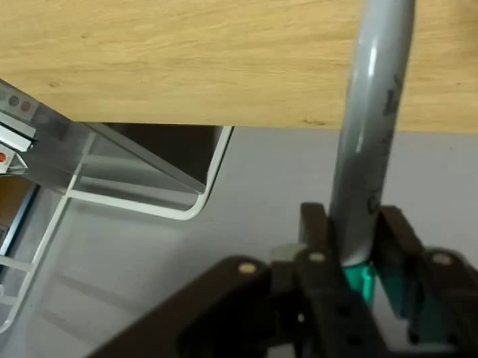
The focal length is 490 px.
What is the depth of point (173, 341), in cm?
9.4
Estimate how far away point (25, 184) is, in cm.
183.5
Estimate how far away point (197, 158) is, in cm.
110.2
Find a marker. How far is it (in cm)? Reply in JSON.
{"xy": [377, 96], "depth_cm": 13.0}
